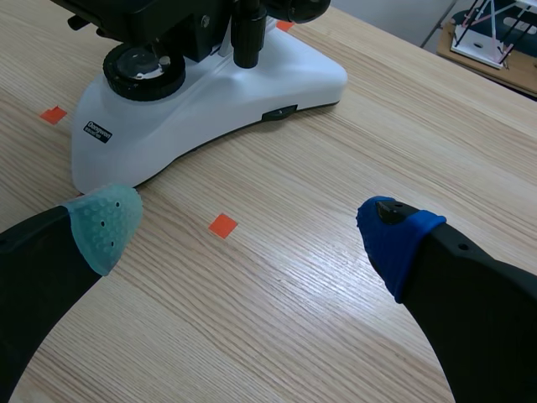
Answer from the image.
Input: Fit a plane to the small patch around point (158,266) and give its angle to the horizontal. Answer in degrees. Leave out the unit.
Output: 0
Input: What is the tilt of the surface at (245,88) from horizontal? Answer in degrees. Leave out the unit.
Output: 40
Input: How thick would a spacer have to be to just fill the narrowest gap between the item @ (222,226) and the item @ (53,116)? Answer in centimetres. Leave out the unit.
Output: 19.6
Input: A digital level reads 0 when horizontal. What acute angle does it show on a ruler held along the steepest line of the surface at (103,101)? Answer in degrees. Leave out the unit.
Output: 32
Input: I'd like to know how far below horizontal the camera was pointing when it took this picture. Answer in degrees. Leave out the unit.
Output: 61
